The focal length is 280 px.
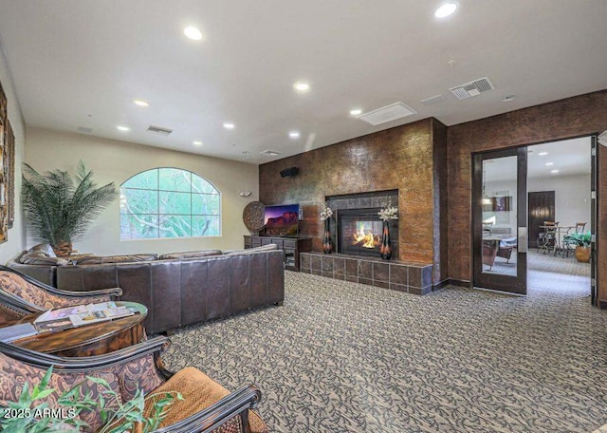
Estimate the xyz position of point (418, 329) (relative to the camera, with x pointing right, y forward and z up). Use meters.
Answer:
(1.28, 3.12, -1.26)

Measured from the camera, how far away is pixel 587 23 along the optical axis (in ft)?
8.00

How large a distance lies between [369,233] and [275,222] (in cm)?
277

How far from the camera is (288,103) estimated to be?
161 inches

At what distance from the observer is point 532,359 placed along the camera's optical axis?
2471 millimetres

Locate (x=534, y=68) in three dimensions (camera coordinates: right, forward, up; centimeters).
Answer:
(260, 316, 166)

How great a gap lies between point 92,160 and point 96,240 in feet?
5.36

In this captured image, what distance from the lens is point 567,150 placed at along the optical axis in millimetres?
6586

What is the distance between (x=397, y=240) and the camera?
205 inches

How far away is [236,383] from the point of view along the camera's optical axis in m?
2.14

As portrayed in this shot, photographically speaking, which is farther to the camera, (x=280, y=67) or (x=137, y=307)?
(x=280, y=67)

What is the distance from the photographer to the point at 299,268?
257 inches

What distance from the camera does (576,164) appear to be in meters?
8.27

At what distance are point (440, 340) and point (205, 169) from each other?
6.54 metres

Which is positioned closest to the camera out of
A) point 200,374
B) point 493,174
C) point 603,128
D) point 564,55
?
point 200,374

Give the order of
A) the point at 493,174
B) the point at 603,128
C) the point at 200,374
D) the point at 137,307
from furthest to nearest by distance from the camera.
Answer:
1. the point at 493,174
2. the point at 603,128
3. the point at 137,307
4. the point at 200,374

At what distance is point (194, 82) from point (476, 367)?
4164 millimetres

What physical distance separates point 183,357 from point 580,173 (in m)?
13.2

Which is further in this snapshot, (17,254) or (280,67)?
(17,254)

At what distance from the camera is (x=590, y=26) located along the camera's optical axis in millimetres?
2473

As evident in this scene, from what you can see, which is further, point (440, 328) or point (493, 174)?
point (493, 174)

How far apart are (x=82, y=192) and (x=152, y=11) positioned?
4323 mm

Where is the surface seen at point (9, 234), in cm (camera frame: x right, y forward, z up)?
(-361, 345, -22)
